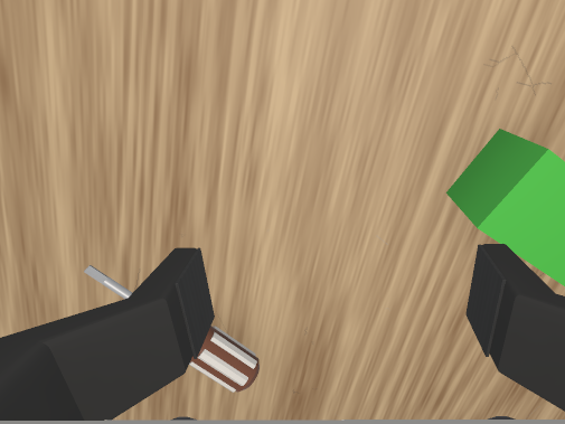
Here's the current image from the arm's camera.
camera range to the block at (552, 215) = 13 cm
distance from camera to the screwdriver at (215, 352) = 20 cm
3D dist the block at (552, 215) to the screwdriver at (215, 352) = 17 cm
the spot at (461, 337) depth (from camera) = 20 cm
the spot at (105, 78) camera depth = 17 cm
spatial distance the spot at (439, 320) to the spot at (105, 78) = 20 cm
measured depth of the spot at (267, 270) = 19 cm
